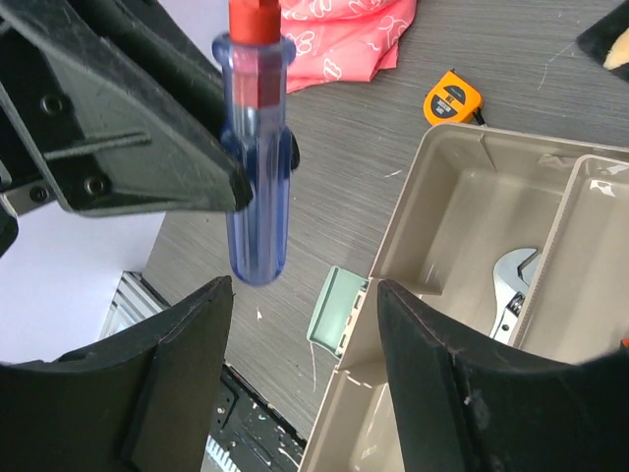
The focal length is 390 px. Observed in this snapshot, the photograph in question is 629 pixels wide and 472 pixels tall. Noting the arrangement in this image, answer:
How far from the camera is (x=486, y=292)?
416 mm

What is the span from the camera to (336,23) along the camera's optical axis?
20.98 inches

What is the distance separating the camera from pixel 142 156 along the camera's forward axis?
0.402 ft

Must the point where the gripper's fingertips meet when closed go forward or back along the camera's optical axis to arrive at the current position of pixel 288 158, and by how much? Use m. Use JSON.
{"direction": "back", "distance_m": 0.035}

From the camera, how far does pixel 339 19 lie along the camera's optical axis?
0.517 metres

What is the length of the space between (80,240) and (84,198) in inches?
27.18

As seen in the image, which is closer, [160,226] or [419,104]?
[419,104]

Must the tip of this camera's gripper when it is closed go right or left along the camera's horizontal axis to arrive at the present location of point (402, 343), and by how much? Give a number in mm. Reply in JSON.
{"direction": "right", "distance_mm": 28}

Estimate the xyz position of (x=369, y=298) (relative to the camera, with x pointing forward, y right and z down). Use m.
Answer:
(0.384, 0.059, 0.058)

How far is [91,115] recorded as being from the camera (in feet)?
0.419

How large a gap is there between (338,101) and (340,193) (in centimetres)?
13.9

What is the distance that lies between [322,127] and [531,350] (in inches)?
16.29

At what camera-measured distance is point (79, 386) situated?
0.171 feet

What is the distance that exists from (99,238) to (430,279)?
0.640 meters

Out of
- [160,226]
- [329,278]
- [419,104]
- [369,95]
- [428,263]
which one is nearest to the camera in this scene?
[329,278]

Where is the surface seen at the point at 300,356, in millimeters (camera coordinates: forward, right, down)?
(548, -13, 165)

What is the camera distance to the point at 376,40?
0.491 meters

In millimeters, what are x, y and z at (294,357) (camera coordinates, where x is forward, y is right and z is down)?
(554, -21, 168)

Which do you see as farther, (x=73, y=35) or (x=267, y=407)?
(x=267, y=407)

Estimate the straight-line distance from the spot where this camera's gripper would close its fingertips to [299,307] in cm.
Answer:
41.9

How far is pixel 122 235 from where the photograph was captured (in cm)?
79.2

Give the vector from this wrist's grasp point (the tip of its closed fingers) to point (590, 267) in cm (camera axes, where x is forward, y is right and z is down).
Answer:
(11.8, 19.9, 0.1)

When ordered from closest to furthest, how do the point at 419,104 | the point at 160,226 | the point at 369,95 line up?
the point at 419,104, the point at 369,95, the point at 160,226

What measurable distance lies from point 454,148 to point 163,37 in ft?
1.083

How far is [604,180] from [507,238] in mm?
150

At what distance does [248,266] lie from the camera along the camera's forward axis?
0.428 ft

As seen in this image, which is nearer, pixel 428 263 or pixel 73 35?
pixel 73 35
